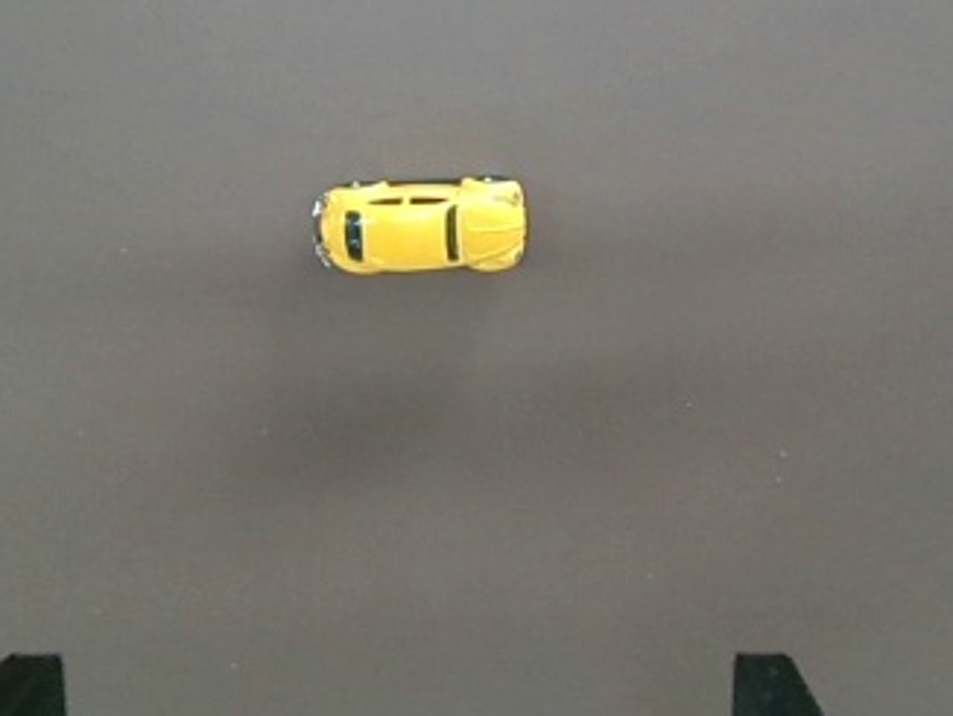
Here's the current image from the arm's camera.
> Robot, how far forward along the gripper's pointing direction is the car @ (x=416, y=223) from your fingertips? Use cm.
41.3 cm forward.
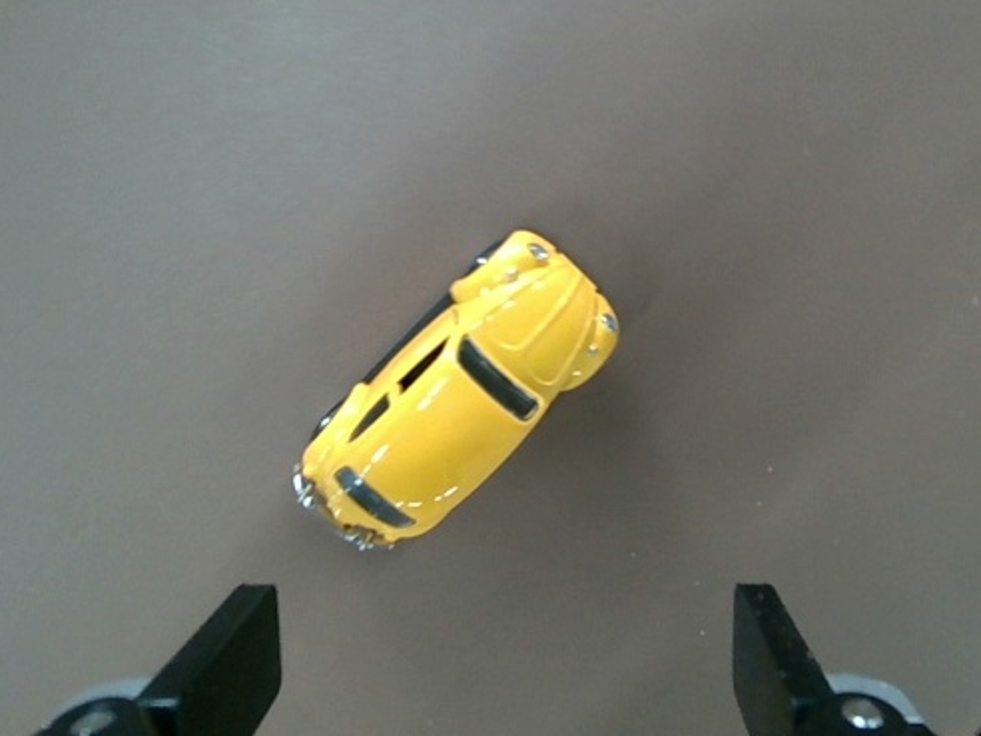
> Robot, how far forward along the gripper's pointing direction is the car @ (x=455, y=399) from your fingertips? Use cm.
5.5 cm forward.
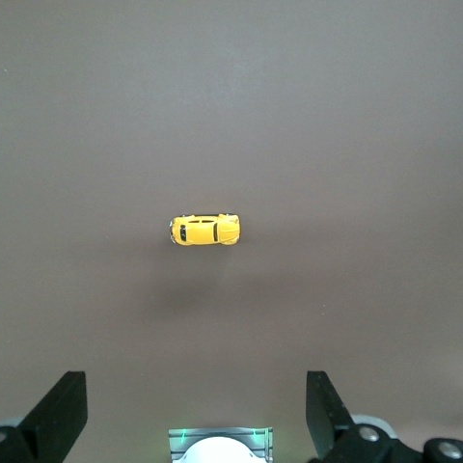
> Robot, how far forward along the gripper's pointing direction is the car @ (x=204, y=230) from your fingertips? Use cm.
41.3 cm forward.
